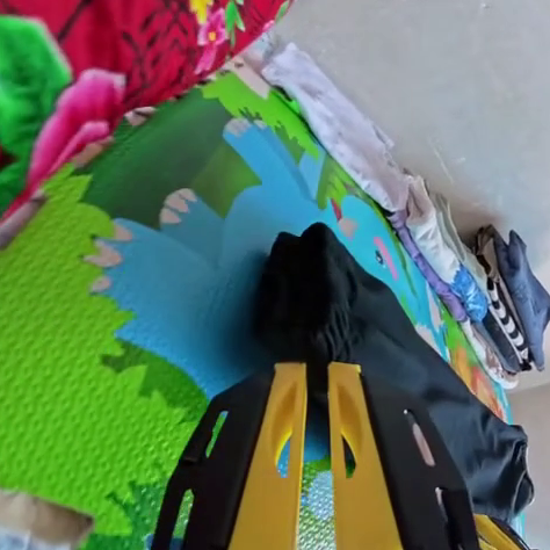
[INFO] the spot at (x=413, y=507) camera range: 2 inches.
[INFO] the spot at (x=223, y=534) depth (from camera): 2 inches.
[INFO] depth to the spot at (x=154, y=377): 7 inches.
